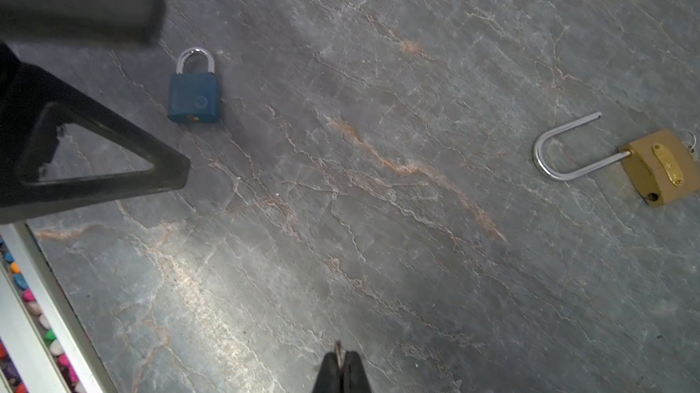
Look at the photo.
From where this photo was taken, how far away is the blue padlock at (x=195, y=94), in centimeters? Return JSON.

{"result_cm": 22.0}

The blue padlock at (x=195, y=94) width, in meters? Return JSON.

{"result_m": 0.040}

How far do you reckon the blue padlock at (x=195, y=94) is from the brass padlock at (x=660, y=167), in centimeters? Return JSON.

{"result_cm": 39.6}

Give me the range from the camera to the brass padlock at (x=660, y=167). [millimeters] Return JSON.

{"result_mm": 233}

